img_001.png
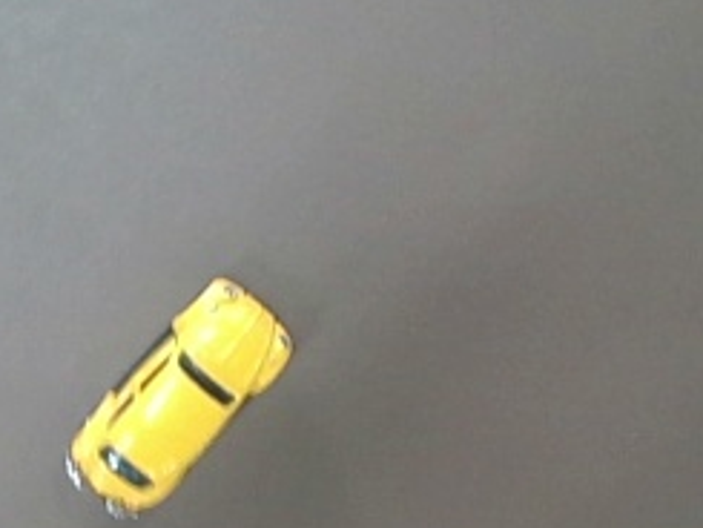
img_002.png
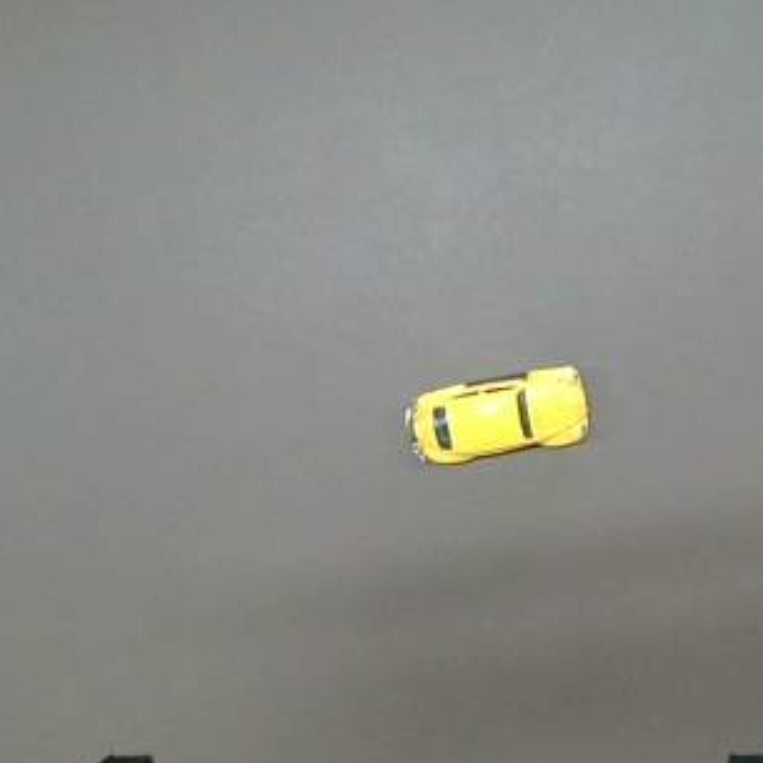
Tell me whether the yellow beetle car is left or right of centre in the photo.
right
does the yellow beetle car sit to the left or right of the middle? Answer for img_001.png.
left
